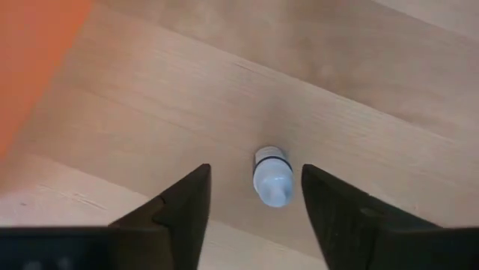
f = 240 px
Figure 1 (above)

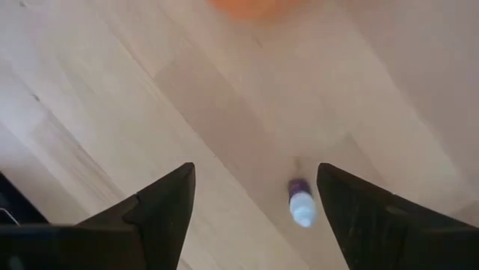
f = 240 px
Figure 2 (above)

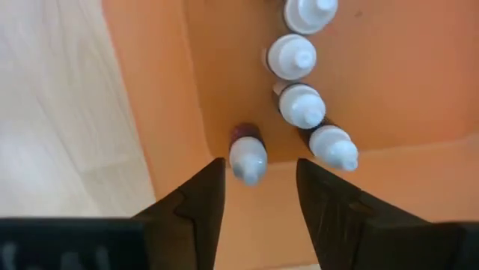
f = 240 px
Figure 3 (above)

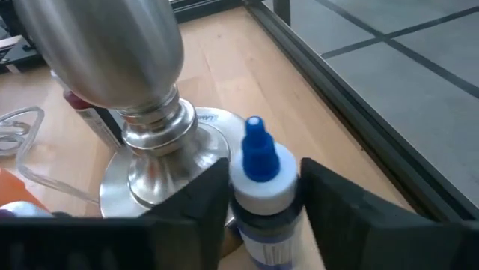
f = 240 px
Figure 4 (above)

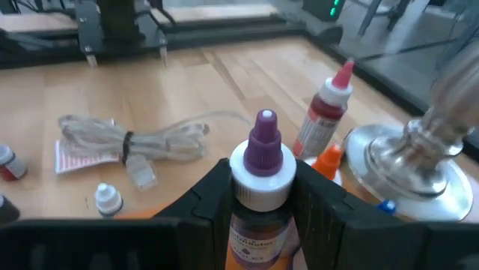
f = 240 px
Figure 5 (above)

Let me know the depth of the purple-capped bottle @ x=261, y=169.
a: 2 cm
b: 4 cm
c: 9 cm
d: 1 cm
c
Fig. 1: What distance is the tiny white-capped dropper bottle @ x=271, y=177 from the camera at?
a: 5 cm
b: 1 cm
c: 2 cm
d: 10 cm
d
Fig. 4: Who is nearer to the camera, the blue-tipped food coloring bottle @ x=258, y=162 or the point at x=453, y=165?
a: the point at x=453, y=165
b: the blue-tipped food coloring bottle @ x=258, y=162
b
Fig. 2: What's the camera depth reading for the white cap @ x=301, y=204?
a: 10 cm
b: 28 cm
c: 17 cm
c
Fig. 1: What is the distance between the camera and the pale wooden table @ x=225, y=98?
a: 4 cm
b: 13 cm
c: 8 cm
b
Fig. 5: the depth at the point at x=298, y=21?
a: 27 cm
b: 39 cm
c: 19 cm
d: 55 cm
d
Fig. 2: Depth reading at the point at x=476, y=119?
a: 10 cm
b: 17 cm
b
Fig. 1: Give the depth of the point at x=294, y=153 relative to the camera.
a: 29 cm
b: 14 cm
b
